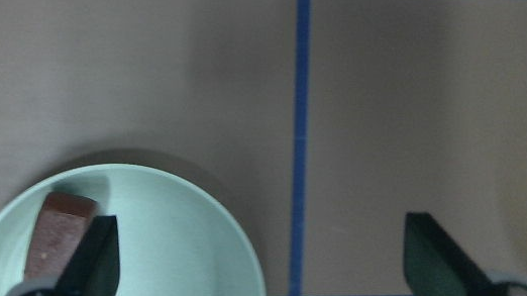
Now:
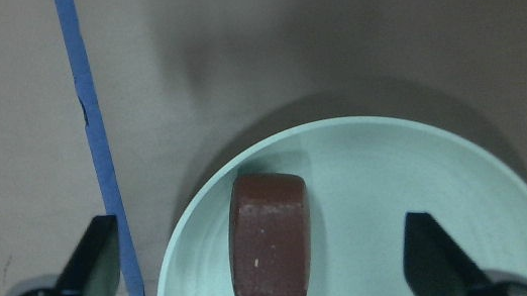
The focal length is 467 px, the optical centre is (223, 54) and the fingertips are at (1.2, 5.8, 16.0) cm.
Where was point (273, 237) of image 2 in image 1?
[60, 239]
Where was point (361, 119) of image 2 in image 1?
[152, 170]
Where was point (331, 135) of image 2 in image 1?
[130, 177]
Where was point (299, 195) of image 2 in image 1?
[87, 213]
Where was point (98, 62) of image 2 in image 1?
out of view
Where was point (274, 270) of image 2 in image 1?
[55, 263]
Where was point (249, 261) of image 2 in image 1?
[39, 254]
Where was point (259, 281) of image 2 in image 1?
[43, 269]
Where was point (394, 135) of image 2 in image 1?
[172, 187]
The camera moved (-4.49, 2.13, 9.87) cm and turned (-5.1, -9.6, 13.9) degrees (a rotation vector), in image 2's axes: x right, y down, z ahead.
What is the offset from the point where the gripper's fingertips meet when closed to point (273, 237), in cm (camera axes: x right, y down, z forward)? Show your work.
Same point in image 1: (60, 239)
Lens distortion: small
Without the rotation = (60, 239) rotated by (5.1, 9.6, -13.9) degrees = (187, 209)
Shift in x = 187 - 273 = -86 px
Pixels from centre = 187 - 223 = -36 px
Depth = (focal length * move right - pixels from centre * move ahead) / shift = (467 * (-4.49) - (-36) * 9.87) / (-86) = (-2096.83 - (-355.32)) / (-86) = -1741.51 / (-86) = 20.3 cm
Right of the camera = (x - centre x) * depth / focal length = (273 - 223) * 20.3 / 467 = 2.2 cm
Down from the camera = (y - centre y) * depth / focal length = (237 - 54) * 20.3 / 467 = 8.0 cm
Offset = (right, down, depth) - fingertips = (2.2, 8.0, 20.3) - (1.2, 5.8, 16.0) = (1.0, 2.2, 4.3) cm
Is that point where the fingertips would close? no
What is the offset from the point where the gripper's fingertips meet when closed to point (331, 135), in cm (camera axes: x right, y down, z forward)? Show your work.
Same point in image 1: (130, 177)
Lens distortion: small
Without the rotation = (130, 177) rotated by (5.1, 9.6, -13.9) degrees = (236, 141)
Shift in x = 236 - 331 = -95 px
Pixels from centre = 236 - 223 = 13 px
Depth = (focal length * move right - pixels from centre * move ahead) / shift = (467 * (-4.49) - 13 * 9.87) / (-95) = (-2096.83 - 128.31) / (-95) = -2225.14 / (-95) = 23.4 cm
Right of the camera = (x - centre x) * depth / focal length = (331 - 223) * 23.4 / 467 = 5.4 cm
Down from the camera = (y - centre y) * depth / focal length = (135 - 54) * 23.4 / 467 = 4.1 cm
Offset = (right, down, depth) - fingertips = (5.4, 4.1, 23.4) - (1.2, 5.8, 16.0) = (4.2, -1.7, 7.4) cm
Is that point where the fingertips would close? no
